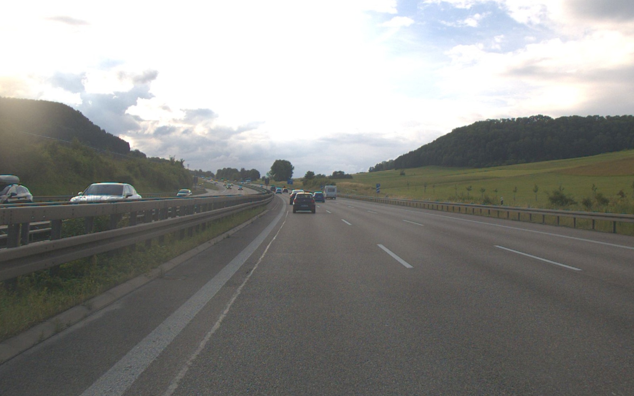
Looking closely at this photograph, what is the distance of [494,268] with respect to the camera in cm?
1309

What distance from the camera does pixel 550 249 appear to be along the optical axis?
17540 millimetres

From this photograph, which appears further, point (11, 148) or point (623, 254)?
point (11, 148)

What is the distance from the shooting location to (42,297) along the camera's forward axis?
7836 millimetres

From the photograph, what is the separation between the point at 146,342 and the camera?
6.47m

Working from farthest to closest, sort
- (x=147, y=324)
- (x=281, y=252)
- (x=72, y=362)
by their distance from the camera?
1. (x=281, y=252)
2. (x=147, y=324)
3. (x=72, y=362)

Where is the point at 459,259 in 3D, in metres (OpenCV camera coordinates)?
(3.30, 1.37, 14.72)

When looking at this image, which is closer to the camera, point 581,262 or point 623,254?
point 581,262

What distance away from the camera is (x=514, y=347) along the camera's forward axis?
6.26 m

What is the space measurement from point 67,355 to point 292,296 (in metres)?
4.04

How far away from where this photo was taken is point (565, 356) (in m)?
6.02

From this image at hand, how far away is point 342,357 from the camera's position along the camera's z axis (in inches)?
234

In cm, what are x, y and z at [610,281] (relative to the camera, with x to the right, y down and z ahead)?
(516, 141, 1113)

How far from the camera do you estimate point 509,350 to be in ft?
20.4

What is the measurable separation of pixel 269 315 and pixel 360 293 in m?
2.22

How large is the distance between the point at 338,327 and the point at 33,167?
6187cm

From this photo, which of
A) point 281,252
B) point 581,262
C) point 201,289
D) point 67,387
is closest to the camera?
point 67,387

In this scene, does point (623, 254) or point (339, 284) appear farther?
point (623, 254)

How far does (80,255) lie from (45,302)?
4.45 feet

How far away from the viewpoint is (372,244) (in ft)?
62.9

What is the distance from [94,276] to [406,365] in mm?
5624

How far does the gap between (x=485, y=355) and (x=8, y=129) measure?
7182cm

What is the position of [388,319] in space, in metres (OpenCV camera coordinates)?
(0.87, 1.40, 7.73)
